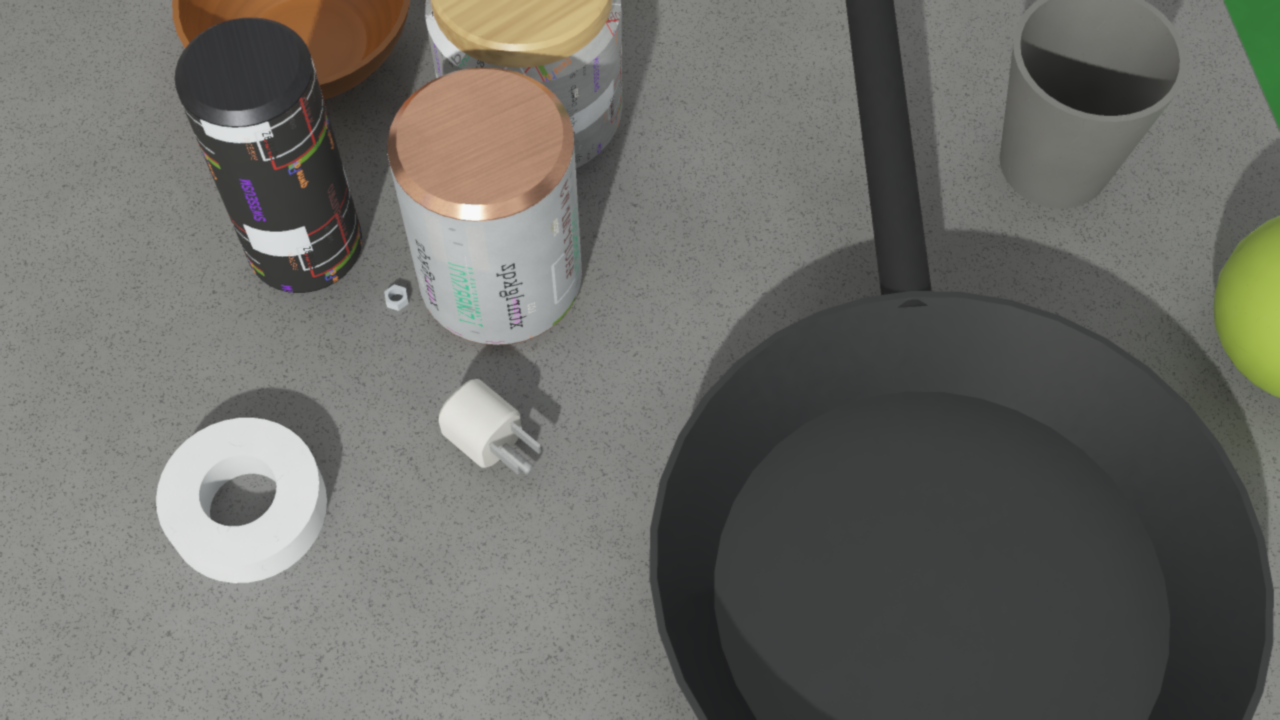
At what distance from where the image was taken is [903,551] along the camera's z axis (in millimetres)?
647

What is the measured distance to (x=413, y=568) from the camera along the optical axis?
64.8cm

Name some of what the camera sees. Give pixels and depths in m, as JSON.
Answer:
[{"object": "plug", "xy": [485, 427], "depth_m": 0.644}]

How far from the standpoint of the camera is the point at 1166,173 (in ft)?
2.430

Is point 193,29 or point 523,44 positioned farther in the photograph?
point 193,29

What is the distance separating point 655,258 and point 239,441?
0.203m

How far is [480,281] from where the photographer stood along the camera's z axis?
2.111ft

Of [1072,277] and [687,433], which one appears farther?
[1072,277]

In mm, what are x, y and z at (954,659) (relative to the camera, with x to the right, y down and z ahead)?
(126, 120, 626)

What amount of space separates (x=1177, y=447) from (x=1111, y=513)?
4.0cm

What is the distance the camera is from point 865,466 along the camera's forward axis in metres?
0.665

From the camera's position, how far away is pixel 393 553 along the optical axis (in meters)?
0.651

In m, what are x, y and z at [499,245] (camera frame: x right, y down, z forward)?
(-0.056, -0.046, 0.620)

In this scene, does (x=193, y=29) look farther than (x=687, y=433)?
Yes

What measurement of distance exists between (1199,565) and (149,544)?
0.431 meters

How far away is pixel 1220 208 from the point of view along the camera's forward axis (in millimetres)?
732

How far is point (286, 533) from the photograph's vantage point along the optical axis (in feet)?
2.082

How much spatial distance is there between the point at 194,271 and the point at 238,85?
14.3 cm
